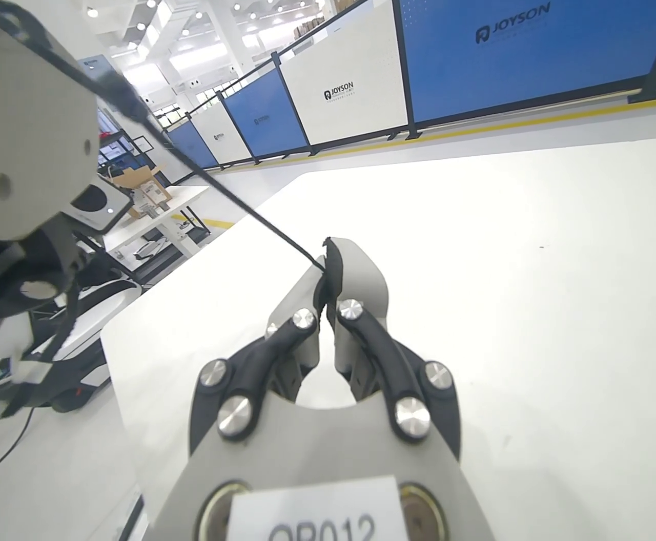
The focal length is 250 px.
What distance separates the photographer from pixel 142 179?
1.24 metres

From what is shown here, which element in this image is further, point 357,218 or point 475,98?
point 475,98

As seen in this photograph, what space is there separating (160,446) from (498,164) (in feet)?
1.79

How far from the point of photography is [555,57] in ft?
4.72

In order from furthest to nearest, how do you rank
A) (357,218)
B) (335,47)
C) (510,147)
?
(335,47) > (510,147) > (357,218)

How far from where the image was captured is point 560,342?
166 millimetres

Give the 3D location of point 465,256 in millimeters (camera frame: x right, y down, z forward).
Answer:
(146, -3, 251)

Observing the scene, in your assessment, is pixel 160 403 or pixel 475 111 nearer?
pixel 160 403

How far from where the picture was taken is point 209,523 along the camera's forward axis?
0.04 metres

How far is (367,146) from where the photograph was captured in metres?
2.40

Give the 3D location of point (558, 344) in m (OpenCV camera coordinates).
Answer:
(0.164, 0.061, 0.166)

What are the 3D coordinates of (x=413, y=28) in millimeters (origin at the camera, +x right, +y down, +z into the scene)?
(614, -1706, 1701)

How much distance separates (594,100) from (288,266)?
2.36 meters

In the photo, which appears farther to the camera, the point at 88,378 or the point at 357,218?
the point at 88,378

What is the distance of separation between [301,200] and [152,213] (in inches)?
46.04

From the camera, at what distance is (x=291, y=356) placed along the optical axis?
7.9 centimetres

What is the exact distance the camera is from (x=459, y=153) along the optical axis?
1.67m

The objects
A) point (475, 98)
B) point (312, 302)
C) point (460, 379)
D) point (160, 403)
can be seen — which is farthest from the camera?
point (475, 98)

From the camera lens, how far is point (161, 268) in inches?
76.56

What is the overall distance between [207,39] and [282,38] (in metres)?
1.39

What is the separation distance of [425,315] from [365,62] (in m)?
2.51

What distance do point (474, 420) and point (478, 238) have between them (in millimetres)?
185

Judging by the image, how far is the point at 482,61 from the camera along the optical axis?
163.6 centimetres
